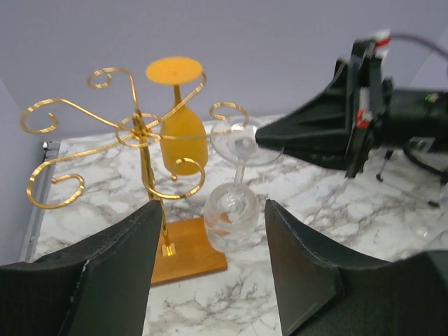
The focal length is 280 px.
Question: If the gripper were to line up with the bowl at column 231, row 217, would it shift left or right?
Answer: right

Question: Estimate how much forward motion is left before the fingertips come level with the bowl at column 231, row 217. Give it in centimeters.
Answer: 8 cm

